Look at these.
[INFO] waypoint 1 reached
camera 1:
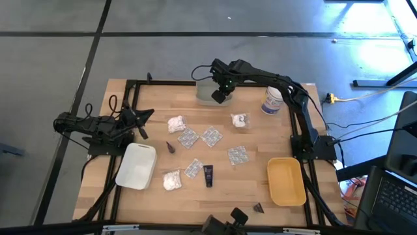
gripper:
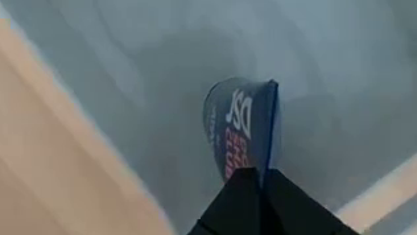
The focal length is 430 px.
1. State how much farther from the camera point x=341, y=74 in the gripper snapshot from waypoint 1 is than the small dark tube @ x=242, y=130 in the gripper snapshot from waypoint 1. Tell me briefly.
Approximately 3.1in.
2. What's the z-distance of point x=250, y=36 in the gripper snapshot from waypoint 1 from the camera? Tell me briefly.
Looks like 7.8in.
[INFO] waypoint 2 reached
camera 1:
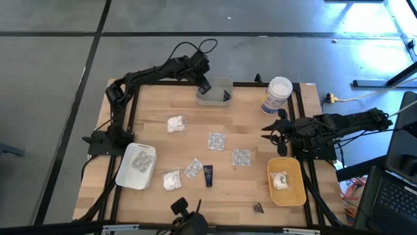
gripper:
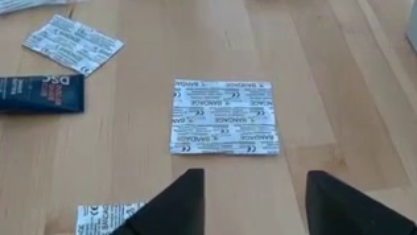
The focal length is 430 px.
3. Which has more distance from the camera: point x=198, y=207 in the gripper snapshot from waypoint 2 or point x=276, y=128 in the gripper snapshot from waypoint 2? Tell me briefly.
Point x=276, y=128 in the gripper snapshot from waypoint 2, by depth.
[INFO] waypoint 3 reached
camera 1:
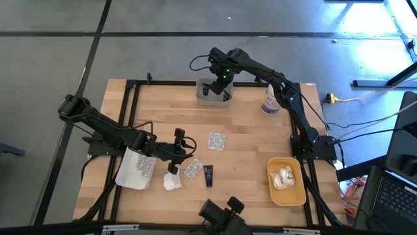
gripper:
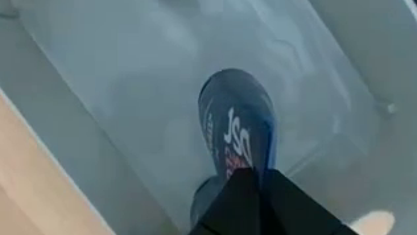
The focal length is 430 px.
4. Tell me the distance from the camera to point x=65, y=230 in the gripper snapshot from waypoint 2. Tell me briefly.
Approximately 12.2in.
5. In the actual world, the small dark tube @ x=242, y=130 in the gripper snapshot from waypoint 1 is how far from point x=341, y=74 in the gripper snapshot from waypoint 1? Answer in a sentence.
My estimate is 3.8in.
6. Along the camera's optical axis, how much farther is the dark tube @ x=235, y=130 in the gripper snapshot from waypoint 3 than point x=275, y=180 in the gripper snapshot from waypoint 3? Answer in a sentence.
I'd say 1.3in.
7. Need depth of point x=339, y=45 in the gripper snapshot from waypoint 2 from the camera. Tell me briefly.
Depth: 17.2in.
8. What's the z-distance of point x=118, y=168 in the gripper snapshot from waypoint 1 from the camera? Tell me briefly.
8.1in from the camera.
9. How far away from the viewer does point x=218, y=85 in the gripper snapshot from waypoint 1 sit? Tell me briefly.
Roughly 7.6in from the viewpoint.
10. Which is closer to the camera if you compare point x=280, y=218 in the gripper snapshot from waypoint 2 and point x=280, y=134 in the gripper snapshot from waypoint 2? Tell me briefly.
Point x=280, y=218 in the gripper snapshot from waypoint 2.
